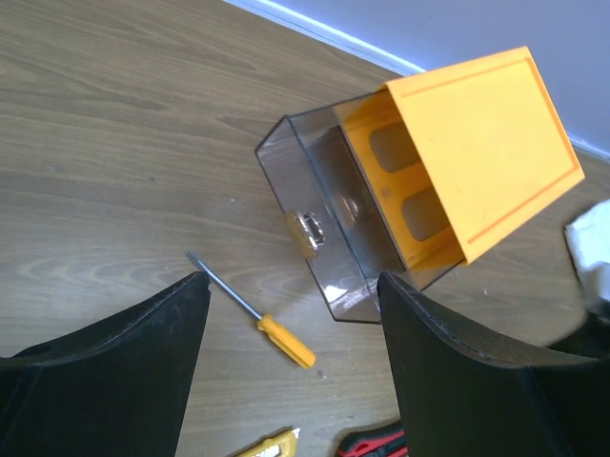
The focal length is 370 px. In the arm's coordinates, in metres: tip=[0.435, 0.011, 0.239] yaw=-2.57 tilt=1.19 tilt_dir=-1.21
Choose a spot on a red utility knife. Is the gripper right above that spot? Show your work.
Red utility knife: pixel (384, 442)
Where the gripper would land: (188, 310)
Error right in the picture ≈ 0.204 m
Error up in the picture ≈ -0.130 m
Picture right, in the arm's axes = (cos(yaw), sin(yaw)) = (cos(-2.57), sin(-2.57)) = (-0.841, -0.541)
Picture up, in the arm's axes = (-sin(yaw), cos(yaw)) = (0.541, -0.841)
Move = error right * picture right + error up * picture up = 0.204 * (-0.841, -0.541) + (-0.130) * (0.541, -0.841) = (-0.242, -0.001) m
Target = tip + move = (0.435, 0.011) + (-0.242, -0.001) = (0.193, 0.010) m
Distance to move = sqrt((-0.242)^2 + (-0.001)^2) = 0.242 m
Lined up (within 0.02 m)? 0.242 >= 0.02, so no
